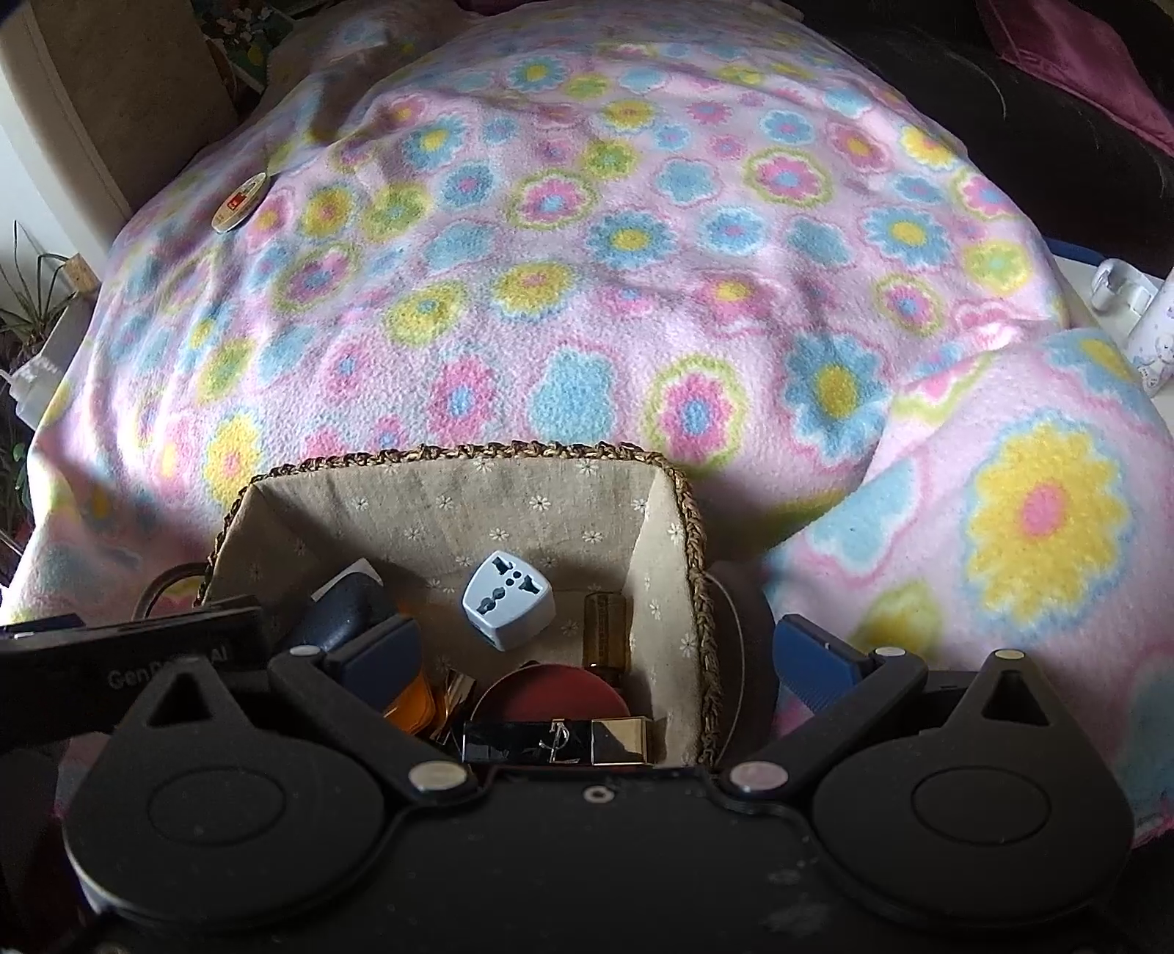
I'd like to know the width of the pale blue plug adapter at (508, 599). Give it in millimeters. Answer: approximately 42 mm
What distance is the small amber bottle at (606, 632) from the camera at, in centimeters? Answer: approximately 26 cm
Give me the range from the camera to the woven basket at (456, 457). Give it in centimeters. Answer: approximately 23 cm
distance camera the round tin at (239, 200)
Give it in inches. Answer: approximately 15 in
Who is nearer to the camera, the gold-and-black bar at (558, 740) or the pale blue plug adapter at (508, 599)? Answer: the gold-and-black bar
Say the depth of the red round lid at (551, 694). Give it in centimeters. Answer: approximately 23 cm
